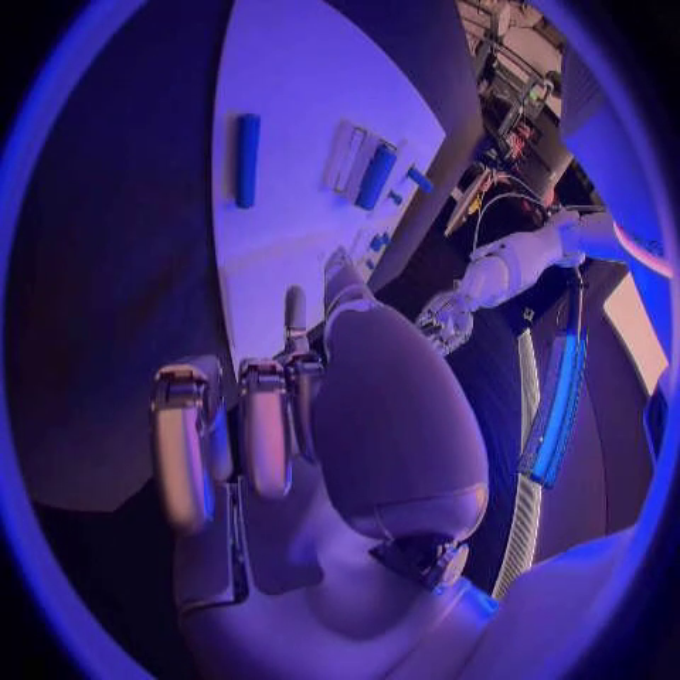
A string stretched from the slim bar at (248, 159) to the spot at pixel (302, 169) would measure 6 centimetres.
The distance between the lens and the block at (374, 173) is 17 centimetres.
The range from the camera to the board at (284, 255) is 19 centimetres.
Measured from the camera, the slim bar at (248, 159) is 9 centimetres away.
From the lens, the spot at pixel (390, 138) is about 17 centimetres away.
The spot at pixel (302, 169) has a depth from the camera of 14 centimetres.
Comparing the spot at pixel (367, 257) with the spot at pixel (200, 302), the object at greater depth is the spot at pixel (367, 257).
The Euclidean distance from the board at (284, 255) to the spot at pixel (390, 138) measures 17 centimetres.
